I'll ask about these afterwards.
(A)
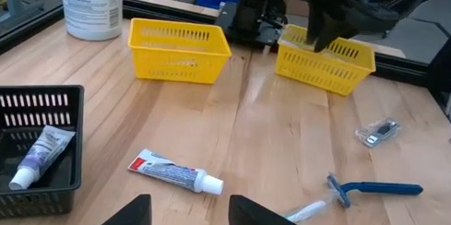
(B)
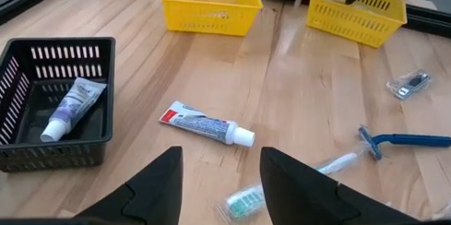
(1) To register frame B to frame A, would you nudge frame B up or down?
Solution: down
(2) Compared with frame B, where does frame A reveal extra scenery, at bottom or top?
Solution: top
